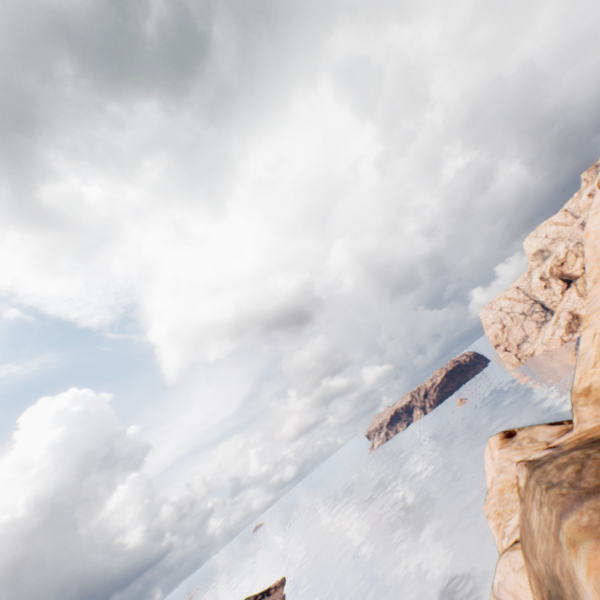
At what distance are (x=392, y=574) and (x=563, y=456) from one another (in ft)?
242

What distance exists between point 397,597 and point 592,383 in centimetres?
6332

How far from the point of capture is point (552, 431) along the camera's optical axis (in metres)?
18.3

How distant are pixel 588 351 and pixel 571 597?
9.73 meters

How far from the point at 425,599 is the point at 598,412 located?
5637 cm

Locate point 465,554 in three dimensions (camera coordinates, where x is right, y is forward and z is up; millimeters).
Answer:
(26906, 48781, -41388)

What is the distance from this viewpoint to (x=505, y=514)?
15062 millimetres

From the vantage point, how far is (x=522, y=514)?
6.71 metres

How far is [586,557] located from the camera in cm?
440

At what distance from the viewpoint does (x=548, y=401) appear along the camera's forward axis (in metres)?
77.1

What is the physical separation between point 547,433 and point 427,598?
46981 millimetres

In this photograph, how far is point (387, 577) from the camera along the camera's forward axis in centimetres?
5906

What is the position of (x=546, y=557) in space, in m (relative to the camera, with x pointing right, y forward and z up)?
(4.42, 5.39, -4.62)

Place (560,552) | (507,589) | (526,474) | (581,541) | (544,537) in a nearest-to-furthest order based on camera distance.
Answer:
1. (581,541)
2. (560,552)
3. (544,537)
4. (526,474)
5. (507,589)

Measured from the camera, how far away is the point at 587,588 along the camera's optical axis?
13.9 ft

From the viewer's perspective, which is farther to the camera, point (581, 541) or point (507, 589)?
point (507, 589)

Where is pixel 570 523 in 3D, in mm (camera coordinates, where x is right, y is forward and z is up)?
(4522, 5016, -3738)

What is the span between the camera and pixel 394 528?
7631 cm

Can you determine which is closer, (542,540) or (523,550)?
(542,540)

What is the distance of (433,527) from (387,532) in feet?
60.9

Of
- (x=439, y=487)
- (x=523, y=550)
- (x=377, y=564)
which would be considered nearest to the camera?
(x=523, y=550)

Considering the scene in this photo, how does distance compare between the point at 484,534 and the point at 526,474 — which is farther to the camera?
the point at 484,534

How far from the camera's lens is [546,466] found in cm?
650
